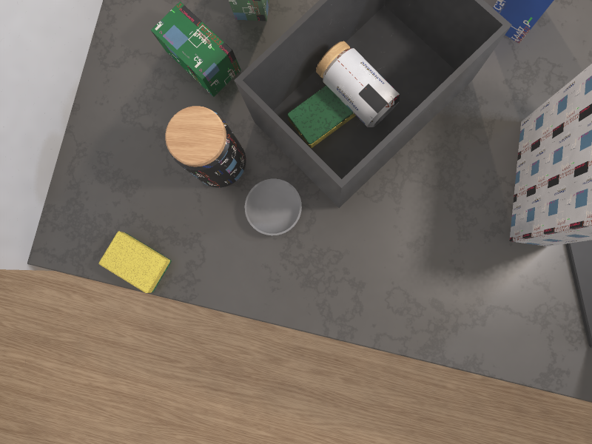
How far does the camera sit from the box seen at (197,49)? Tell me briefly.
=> Estimated at 73.2 cm.
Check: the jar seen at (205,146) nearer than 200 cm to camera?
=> Yes
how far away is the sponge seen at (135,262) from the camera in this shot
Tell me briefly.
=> Maybe 74.5 cm.
